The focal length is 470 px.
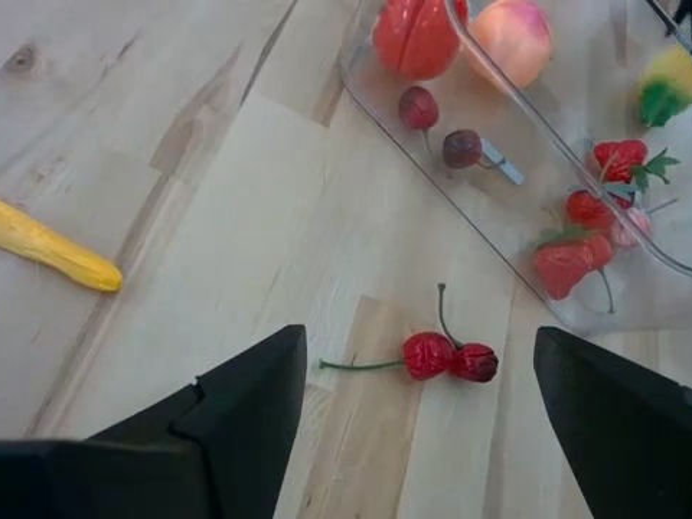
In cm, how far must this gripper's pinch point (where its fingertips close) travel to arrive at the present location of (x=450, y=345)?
11.6

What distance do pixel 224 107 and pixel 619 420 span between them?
21.7 cm

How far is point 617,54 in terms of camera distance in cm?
39.8

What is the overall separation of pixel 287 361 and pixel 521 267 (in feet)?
0.71

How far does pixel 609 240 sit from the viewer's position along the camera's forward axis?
0.26m

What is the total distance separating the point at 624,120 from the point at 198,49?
1.084 ft

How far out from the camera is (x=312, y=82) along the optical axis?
0.849ft

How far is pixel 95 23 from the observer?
8.78 inches

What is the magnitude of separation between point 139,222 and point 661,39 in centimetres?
50.8

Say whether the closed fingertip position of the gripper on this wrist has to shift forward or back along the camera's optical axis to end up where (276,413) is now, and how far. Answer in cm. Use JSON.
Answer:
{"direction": "back", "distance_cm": 2.5}

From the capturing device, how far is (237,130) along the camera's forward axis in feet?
0.76

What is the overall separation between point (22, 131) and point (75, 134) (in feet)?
0.06

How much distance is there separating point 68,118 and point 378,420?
18.6 cm

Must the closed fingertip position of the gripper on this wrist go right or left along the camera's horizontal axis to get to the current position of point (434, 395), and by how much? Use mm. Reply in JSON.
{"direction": "right", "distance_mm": 25}

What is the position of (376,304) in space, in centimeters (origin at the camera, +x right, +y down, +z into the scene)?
(1.6, 2.2, 22.9)

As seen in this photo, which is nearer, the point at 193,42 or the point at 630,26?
the point at 193,42

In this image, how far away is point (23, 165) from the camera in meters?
0.19

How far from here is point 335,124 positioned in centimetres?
25.6

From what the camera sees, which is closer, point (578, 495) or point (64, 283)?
point (64, 283)

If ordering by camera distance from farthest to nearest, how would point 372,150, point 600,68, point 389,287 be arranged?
point 600,68 > point 372,150 > point 389,287

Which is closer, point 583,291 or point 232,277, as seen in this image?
point 232,277

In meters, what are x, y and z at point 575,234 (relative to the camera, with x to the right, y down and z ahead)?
(0.130, -0.014, 0.254)

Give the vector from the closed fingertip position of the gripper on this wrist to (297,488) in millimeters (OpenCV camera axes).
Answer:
(-38, 73, 81)

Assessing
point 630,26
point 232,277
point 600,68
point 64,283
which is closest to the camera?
point 64,283

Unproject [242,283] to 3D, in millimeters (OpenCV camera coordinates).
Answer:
(-45, 10, 209)

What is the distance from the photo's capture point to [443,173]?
27.2cm

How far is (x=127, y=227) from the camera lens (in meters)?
0.20
